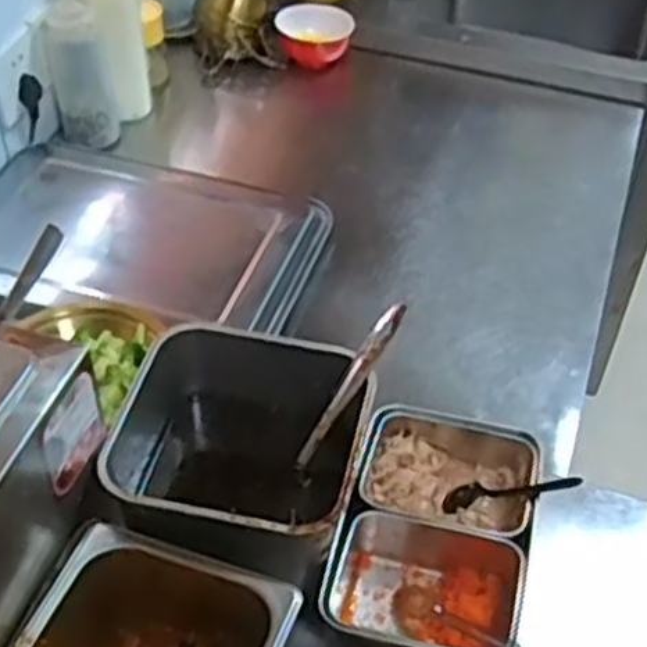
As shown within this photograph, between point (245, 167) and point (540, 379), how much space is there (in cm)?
51.2

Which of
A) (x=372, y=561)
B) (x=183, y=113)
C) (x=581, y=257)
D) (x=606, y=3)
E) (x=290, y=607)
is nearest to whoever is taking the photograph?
(x=290, y=607)

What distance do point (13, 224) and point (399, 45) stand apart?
0.624 meters

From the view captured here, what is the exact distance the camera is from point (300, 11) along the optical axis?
4.418 feet

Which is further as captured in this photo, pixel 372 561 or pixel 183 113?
pixel 183 113

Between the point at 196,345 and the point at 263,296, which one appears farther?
the point at 263,296

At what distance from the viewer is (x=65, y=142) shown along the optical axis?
120.1 cm

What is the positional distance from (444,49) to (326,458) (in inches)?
31.27

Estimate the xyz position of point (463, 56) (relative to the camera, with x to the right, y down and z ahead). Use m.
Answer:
(0.196, -0.371, 1.385)

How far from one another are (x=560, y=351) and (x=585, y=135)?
16.34 inches

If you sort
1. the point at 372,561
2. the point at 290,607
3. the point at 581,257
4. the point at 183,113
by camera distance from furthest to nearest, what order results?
the point at 183,113 > the point at 581,257 > the point at 372,561 > the point at 290,607

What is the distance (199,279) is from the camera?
1.013 meters

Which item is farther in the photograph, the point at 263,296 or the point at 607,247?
the point at 607,247

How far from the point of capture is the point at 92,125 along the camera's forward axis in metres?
1.202

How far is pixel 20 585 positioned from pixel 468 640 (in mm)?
315

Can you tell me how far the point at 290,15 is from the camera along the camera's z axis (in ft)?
4.428

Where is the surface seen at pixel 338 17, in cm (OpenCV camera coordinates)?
(2.1, -40.7, 133.8)

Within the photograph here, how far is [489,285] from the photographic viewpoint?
3.454 feet

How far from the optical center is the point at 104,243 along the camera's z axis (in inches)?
40.81

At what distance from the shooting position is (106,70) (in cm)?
118.2

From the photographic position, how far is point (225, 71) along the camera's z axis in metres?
1.356

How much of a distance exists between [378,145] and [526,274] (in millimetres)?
345

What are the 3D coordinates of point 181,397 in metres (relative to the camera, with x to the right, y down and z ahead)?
(-0.120, 0.064, 0.812)
